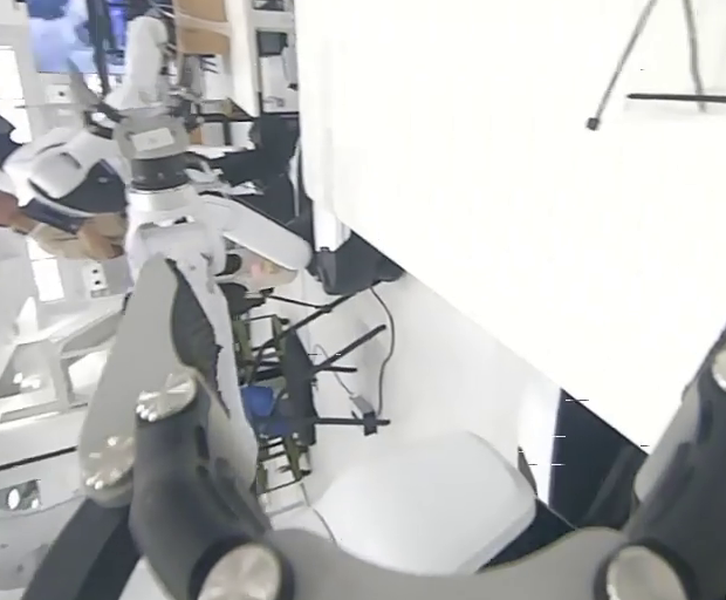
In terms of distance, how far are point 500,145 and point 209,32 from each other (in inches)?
73.23

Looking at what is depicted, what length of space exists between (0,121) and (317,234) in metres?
1.10

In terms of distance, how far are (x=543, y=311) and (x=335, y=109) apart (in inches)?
16.98

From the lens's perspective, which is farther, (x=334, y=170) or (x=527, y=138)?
(x=334, y=170)

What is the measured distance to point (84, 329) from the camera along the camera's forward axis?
5.90 m

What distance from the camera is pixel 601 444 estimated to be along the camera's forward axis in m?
0.79

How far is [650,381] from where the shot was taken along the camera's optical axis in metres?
0.24

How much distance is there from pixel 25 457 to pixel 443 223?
620.0cm

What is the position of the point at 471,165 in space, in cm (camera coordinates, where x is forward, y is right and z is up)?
(36.5, 8.3, 9.8)

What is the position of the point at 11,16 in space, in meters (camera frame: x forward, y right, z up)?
(5.360, -3.258, 2.732)

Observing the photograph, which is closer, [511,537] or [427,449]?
[511,537]

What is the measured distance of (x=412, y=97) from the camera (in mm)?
436

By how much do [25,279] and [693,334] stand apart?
6605 mm

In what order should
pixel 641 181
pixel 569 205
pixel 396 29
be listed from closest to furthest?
pixel 641 181 < pixel 569 205 < pixel 396 29

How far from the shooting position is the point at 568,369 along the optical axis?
0.30 m

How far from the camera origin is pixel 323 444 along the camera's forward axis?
432.1cm

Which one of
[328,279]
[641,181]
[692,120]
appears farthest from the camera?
[328,279]

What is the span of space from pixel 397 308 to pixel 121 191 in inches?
47.94

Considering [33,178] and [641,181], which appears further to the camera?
[33,178]

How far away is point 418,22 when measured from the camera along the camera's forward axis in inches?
15.93

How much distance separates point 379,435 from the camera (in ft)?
10.24

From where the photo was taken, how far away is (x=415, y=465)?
58.9cm

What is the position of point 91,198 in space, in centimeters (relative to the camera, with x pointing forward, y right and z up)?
(190.1, -86.3, 35.4)
